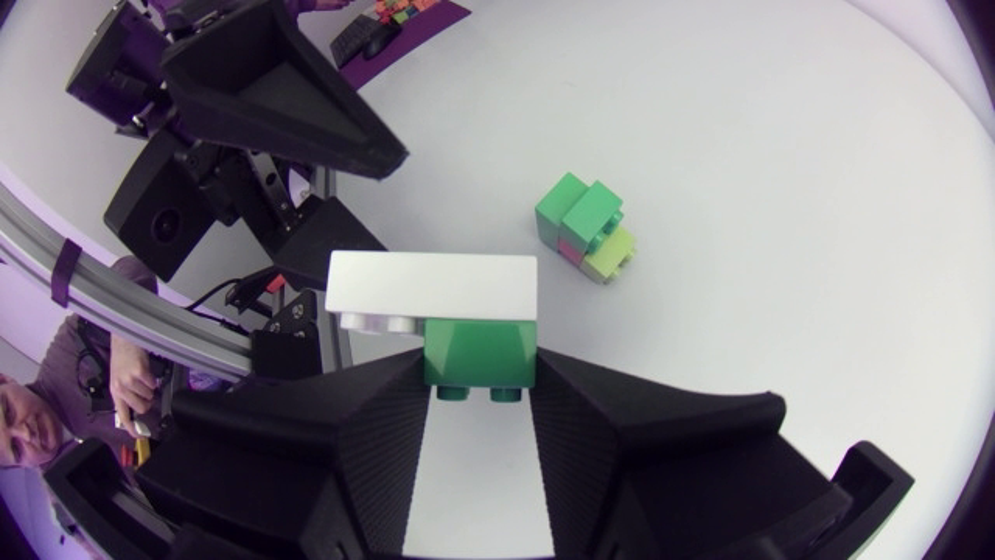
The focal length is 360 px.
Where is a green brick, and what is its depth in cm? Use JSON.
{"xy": [484, 346], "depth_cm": 10.1}
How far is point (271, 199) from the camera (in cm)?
14.3
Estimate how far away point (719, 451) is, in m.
0.04
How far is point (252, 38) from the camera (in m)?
0.08
